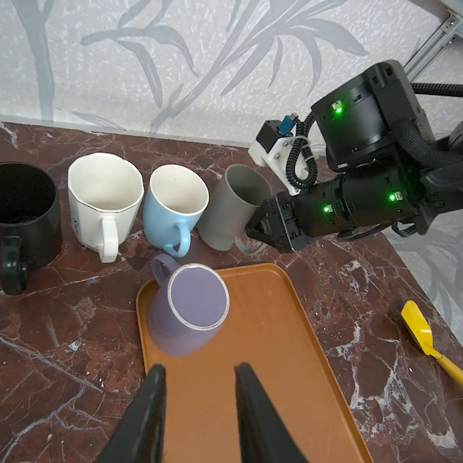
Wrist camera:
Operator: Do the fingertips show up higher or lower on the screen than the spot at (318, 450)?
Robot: Higher.
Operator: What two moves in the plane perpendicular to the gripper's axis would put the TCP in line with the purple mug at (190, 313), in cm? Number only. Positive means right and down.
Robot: [-0.9, +11.1]
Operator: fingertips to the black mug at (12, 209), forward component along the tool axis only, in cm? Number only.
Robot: 24.7
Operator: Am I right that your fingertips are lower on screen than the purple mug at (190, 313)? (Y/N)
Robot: Y.
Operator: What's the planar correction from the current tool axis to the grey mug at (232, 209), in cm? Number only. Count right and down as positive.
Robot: [+4.8, +5.1]
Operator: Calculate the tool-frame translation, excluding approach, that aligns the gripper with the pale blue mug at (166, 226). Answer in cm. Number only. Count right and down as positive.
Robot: [-4.2, +6.3]
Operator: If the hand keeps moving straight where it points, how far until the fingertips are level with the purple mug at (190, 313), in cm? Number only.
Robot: 15.0
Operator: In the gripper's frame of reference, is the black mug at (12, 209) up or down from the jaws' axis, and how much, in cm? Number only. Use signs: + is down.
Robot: +3.7
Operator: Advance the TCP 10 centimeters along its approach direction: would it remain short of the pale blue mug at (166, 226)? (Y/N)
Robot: Y.
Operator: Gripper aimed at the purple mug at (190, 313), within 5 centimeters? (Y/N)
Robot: N.
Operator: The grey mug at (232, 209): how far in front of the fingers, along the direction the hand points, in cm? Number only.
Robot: 27.7
